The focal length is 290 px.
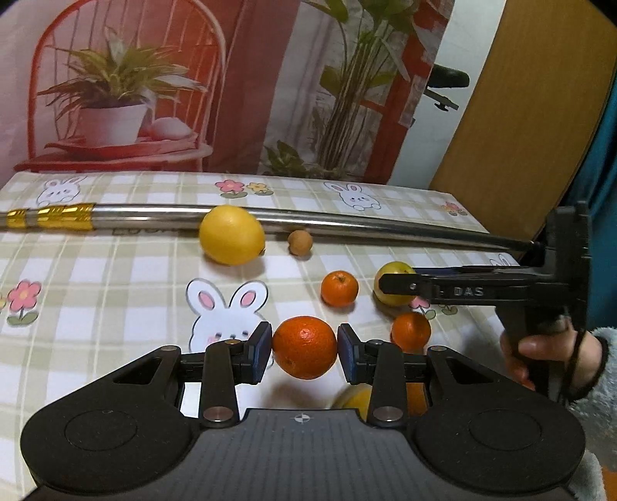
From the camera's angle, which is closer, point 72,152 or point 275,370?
point 275,370

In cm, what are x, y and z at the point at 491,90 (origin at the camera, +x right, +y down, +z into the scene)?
(42.0, -37.6, 45.0)

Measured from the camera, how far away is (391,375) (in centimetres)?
7.9

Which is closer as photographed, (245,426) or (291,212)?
(245,426)

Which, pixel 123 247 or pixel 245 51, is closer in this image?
pixel 123 247

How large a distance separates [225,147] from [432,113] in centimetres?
79.1

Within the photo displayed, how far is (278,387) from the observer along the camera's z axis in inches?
7.58

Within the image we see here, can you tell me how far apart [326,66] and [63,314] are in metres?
0.613

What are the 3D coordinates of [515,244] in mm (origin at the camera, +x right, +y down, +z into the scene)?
(444, -30, 477)

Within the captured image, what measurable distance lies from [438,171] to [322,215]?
1.525 feet

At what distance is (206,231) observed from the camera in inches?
9.50

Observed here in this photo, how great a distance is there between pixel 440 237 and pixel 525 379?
25.5 cm

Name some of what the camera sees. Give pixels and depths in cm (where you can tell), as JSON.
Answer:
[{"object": "smaller mandarin", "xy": [339, 288], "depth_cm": 25.4}, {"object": "small brown round fruit", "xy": [300, 243], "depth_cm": 29.6}, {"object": "fuzzy grey sleeve", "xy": [599, 411]}, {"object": "table", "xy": [116, 278], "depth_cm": 21.9}, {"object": "checked rabbit-print cloth", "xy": [77, 308], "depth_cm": 18.3}, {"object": "lemon", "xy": [231, 235], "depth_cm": 24.2}]

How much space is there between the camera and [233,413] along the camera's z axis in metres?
0.061

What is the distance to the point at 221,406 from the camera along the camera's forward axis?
2.47 inches

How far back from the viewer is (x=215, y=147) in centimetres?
56.1

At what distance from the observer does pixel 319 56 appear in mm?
484

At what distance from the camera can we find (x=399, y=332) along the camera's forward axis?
0.780ft
